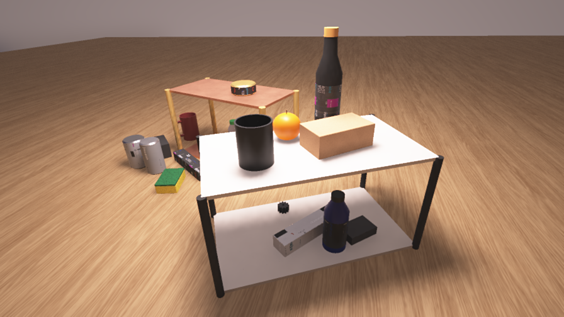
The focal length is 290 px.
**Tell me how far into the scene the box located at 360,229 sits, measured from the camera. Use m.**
0.703 m

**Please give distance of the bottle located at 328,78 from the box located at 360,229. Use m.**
0.371 m

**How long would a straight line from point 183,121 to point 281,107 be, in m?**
0.607 m

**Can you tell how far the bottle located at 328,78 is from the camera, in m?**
0.620 m

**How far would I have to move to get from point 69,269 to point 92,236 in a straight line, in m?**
0.106 m

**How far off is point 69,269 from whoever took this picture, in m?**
0.659 m

